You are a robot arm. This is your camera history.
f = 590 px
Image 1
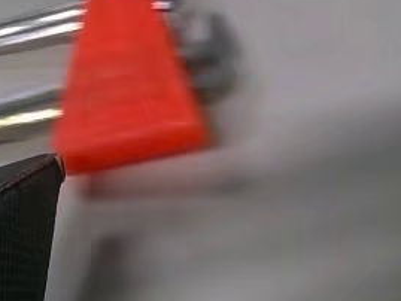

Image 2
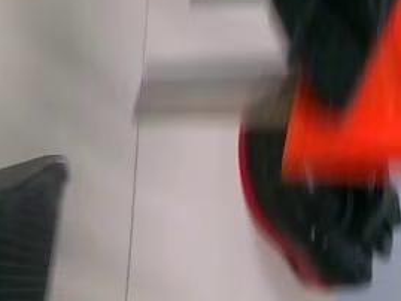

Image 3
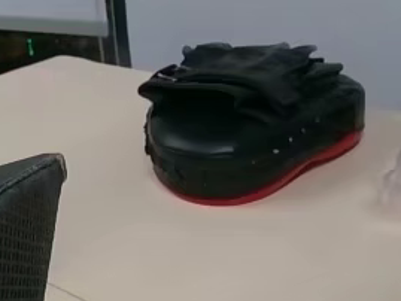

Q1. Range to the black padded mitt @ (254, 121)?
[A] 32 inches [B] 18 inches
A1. B

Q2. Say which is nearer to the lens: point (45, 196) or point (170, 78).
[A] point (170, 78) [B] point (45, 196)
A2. B

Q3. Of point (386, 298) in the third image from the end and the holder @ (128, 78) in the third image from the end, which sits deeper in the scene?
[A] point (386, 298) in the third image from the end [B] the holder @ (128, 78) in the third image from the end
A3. B

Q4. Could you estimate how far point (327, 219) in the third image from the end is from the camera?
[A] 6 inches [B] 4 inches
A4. B

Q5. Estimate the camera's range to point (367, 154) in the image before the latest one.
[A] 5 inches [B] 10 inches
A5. A

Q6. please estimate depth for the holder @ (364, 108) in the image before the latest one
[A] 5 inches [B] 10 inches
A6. A

